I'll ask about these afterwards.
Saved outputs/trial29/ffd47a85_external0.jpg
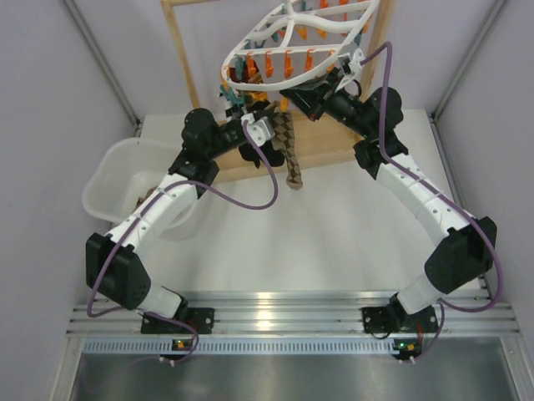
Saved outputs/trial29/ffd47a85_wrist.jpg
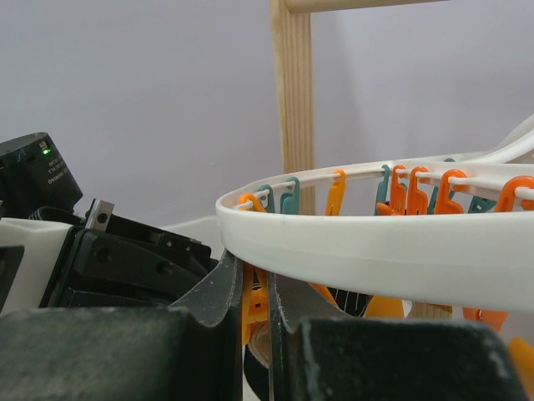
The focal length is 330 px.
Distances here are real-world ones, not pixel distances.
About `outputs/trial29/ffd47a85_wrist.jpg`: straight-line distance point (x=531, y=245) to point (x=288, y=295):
6 cm
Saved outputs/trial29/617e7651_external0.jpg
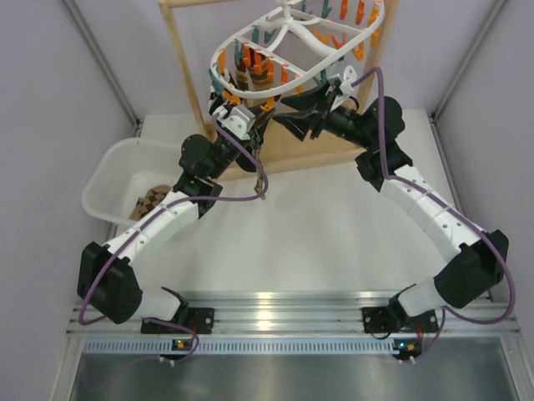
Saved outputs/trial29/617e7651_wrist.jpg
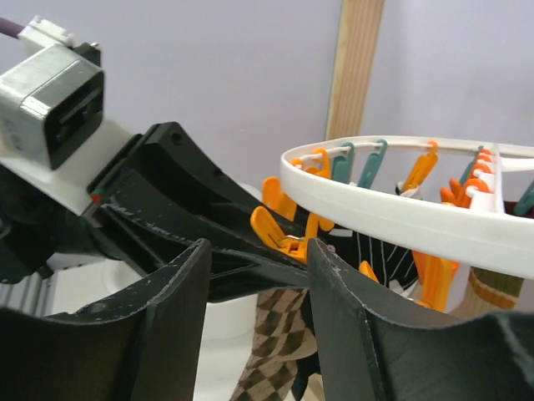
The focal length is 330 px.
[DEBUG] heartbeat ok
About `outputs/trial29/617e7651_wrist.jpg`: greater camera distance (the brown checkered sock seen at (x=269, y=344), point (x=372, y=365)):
The brown checkered sock seen at (x=269, y=344)
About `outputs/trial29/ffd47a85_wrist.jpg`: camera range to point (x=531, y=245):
8 cm
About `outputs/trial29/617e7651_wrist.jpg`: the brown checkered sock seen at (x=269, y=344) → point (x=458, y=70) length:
50 cm
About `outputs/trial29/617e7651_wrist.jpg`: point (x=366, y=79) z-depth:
40 cm
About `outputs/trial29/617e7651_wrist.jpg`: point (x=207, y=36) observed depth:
64 cm
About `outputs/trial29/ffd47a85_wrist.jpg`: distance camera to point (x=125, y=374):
4 cm
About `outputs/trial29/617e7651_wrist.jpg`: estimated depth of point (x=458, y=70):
51 cm
